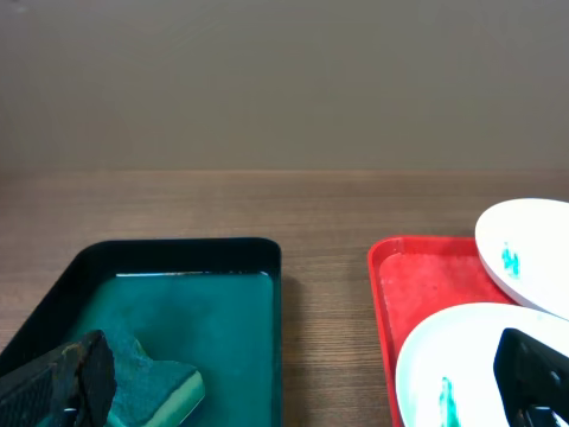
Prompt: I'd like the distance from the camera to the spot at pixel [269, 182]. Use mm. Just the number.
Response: 587

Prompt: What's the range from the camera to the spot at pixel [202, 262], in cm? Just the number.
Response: 38

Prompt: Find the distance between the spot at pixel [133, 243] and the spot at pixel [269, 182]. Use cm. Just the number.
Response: 26

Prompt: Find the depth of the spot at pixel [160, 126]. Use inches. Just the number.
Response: 24

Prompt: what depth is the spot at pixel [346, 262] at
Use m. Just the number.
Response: 0.41

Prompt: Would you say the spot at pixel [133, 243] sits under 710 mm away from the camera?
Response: yes

